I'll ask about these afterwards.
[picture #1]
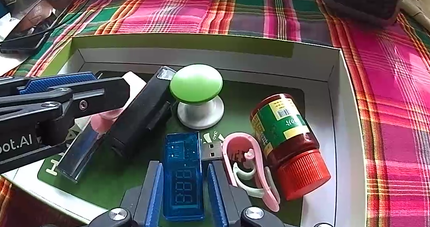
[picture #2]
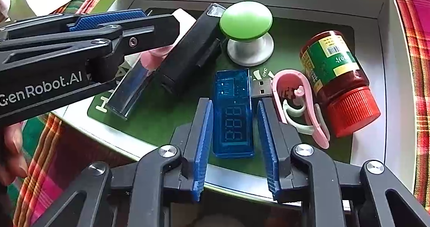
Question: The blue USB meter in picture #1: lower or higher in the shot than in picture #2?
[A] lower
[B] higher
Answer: A

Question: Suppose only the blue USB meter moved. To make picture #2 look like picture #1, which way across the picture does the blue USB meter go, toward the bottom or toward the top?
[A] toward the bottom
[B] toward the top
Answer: A

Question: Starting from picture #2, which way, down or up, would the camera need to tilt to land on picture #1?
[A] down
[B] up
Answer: B

